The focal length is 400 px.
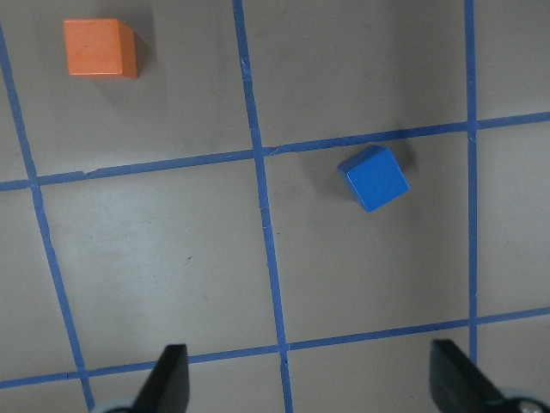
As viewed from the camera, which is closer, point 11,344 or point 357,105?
point 357,105

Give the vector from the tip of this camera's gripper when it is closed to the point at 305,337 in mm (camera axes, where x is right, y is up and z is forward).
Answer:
(20, -104, 328)

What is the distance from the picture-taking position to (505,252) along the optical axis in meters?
0.476

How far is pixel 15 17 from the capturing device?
0.395 meters

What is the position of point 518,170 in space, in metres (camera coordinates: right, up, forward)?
(0.274, 0.038, 0.455)

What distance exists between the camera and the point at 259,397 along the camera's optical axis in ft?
1.649

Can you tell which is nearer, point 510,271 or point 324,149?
point 324,149

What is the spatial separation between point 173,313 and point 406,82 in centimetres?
37.4

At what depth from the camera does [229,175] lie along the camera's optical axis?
0.440m

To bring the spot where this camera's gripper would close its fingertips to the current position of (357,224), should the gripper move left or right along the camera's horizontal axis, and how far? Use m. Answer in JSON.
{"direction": "right", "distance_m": 0.079}

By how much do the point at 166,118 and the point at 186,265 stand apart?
0.548 feet

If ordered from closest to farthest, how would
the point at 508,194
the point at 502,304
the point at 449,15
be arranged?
the point at 449,15 < the point at 508,194 < the point at 502,304

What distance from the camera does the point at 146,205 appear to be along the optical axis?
0.443 meters

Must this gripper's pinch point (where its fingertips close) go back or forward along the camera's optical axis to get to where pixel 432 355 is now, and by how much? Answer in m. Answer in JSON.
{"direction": "back", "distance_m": 0.018}

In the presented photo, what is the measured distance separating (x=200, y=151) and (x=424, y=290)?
1.024 feet

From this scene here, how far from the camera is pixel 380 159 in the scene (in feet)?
1.288

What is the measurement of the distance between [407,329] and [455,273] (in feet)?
0.297

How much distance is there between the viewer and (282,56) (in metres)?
0.416

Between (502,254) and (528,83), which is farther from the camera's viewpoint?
(502,254)

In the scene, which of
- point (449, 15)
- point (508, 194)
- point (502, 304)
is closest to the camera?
point (449, 15)

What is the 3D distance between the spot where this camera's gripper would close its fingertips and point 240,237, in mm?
303

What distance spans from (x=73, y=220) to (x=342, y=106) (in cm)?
32.3

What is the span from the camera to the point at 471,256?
1.557 ft

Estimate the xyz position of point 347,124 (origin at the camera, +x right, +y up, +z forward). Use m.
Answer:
(0.074, 0.087, 0.434)

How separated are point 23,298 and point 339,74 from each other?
1.439ft

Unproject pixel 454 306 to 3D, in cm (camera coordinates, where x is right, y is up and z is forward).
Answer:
(21.4, -12.7, 48.8)

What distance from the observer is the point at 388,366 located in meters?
0.502
